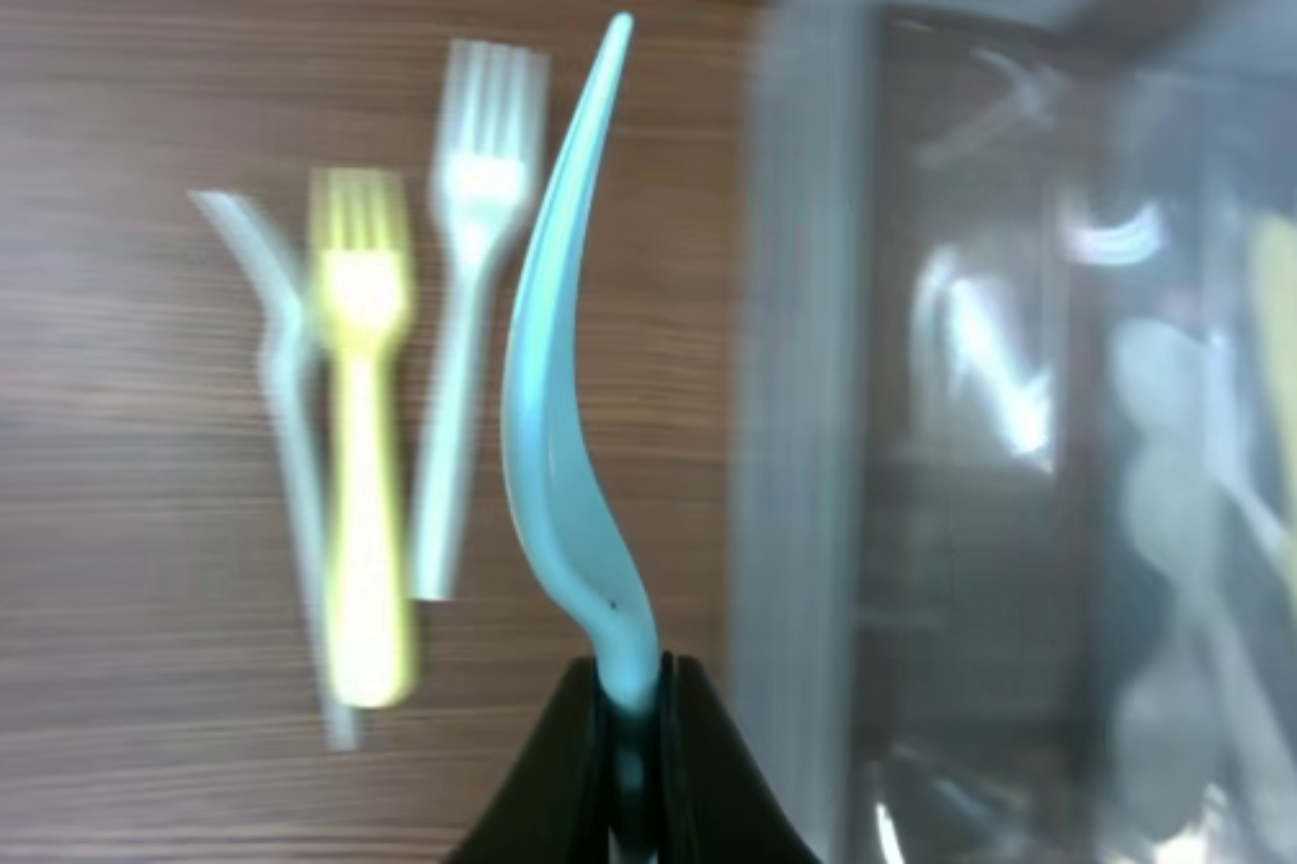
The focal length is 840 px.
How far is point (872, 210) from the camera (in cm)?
28.3
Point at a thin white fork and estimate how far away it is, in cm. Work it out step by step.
Pixel: (488, 150)
Edge pixels: (443, 598), (498, 44)
Span in pixels = sqrt((498 - 443)^2 + (598 - 44)^2) = 557 px
True span ≈ 17.4 cm
Depth = focal length * true span / span in pixels = 840 * 17.4 / 557 = 26.2 cm
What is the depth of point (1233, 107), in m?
0.31
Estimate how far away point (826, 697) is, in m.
0.28
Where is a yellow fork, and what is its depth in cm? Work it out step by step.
Pixel: (362, 233)
Edge pixels: (358, 170), (379, 706)
Span in pixels = sqrt((379 - 358)^2 + (706 - 170)^2) = 536 px
True span ≈ 16.2 cm
Depth = focal length * true span / span in pixels = 840 * 16.2 / 536 = 25.4 cm
